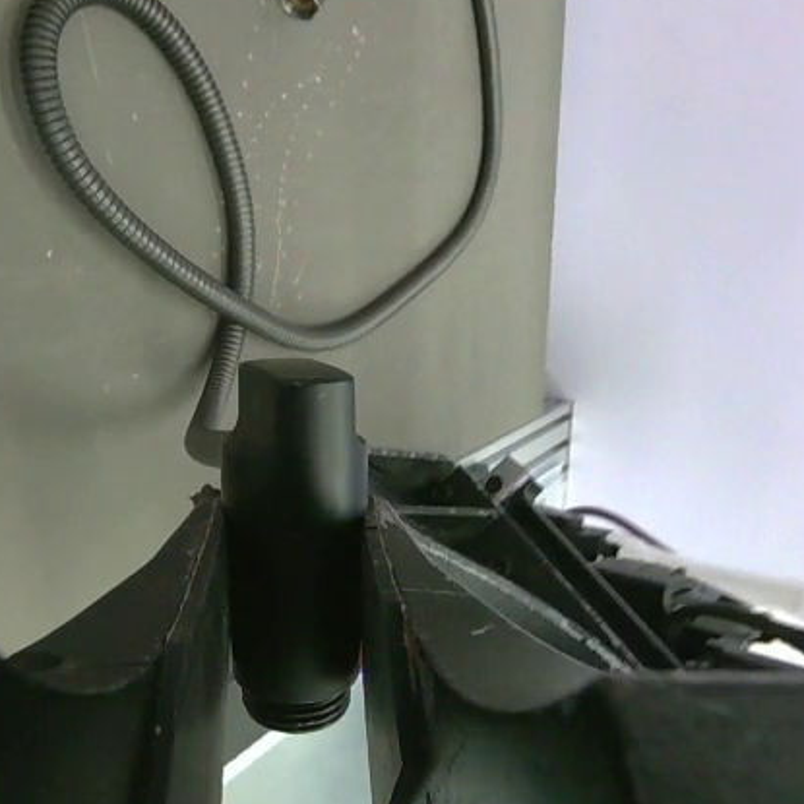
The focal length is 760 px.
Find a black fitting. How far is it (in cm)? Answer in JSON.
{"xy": [293, 454], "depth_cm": 11.7}
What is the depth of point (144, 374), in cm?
37.4
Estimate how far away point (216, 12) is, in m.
0.375
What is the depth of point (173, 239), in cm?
37.6
